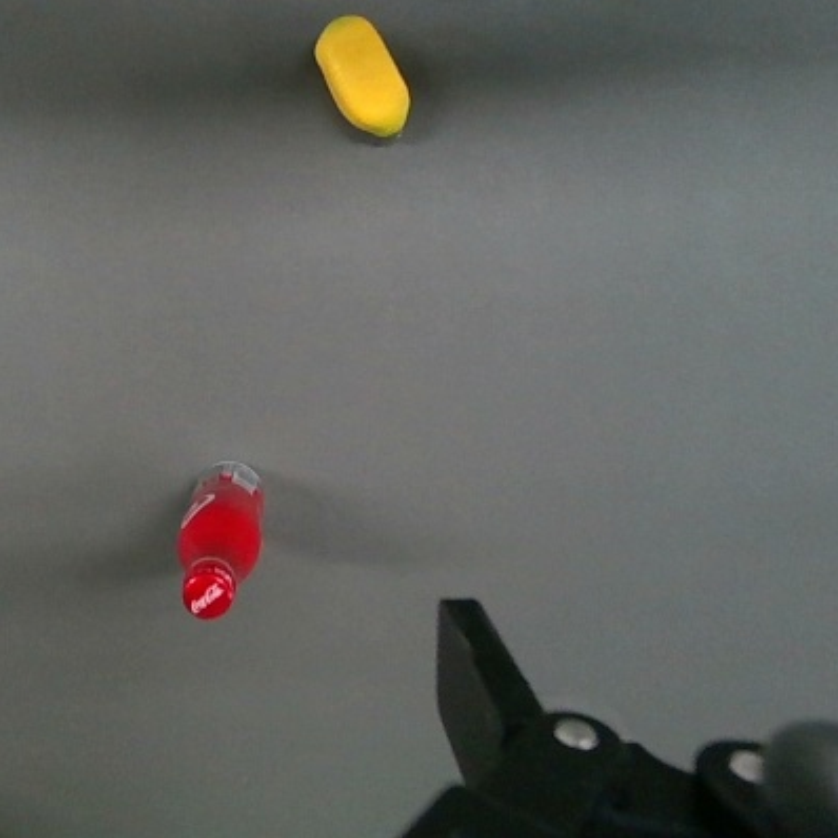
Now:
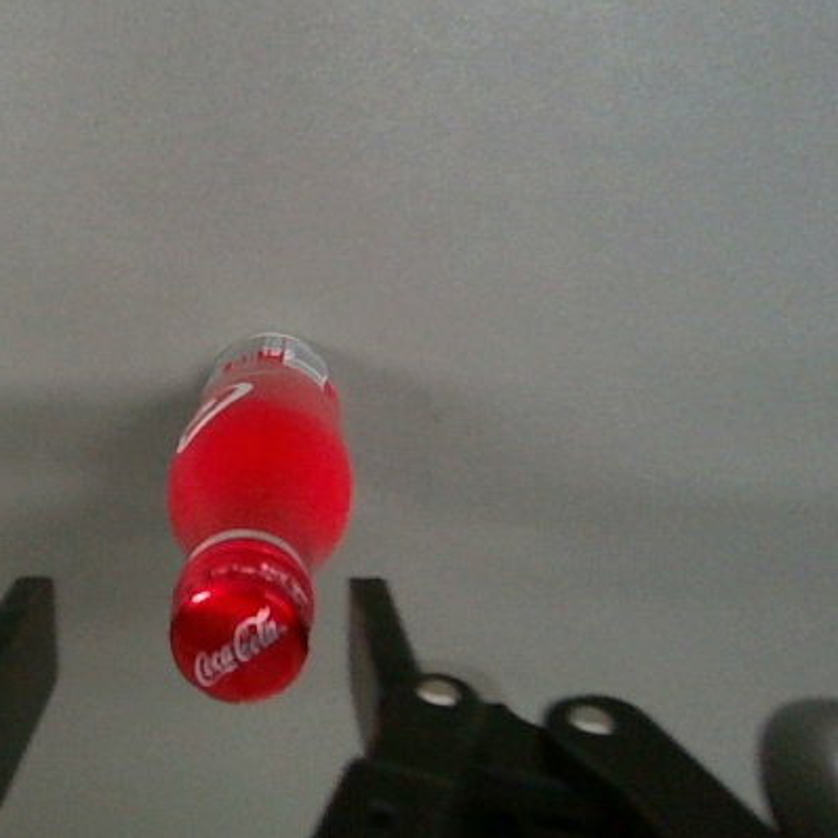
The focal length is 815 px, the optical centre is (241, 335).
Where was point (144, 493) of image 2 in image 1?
[161, 551]
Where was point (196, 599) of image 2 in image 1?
[193, 581]
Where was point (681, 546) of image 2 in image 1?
[459, 576]
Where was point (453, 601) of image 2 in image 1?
[335, 610]
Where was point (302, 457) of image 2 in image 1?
[237, 530]
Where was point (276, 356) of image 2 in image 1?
[228, 477]
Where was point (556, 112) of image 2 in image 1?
[376, 346]
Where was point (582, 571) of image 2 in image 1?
[405, 591]
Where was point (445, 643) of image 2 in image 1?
[332, 634]
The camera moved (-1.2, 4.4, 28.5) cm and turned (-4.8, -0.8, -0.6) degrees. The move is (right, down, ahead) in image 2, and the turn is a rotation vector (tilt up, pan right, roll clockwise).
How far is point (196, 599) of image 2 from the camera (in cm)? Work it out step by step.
Same point in image 1: (193, 581)
Lens distortion: small
Without the rotation = (193, 581) rotated by (4.8, 0.8, 0.6) degrees = (203, 508)
Parallax in y = 508 - 599 = -91 px
Pixels from centre = 508 - 335 = 173 px
Depth = (focal length * move down - pixels from centre * move ahead) / parallax = (815 * 4.4 - 173 * 28.5) / (-91) = (3586 - 4930.5) / (-91) = -1344.5 / (-91) = 14.8 cm
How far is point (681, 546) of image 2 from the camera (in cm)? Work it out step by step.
Same point in image 1: (459, 576)
Lens distortion: small
Without the rotation = (459, 576) rotated by (4.8, 0.8, 0.6) degrees = (464, 506)
Parallax in x = 464 - 681 = -217 px
Pixels from centre = 464 - 241 = 223 px
Depth = (focal length * move right - pixels from centre * move ahead) / parallax = (815 * (-1.2) - 223 * 28.5) / (-217) = (-978 - 6355.5) / (-217) = -7333.5 / (-217) = 33.8 cm
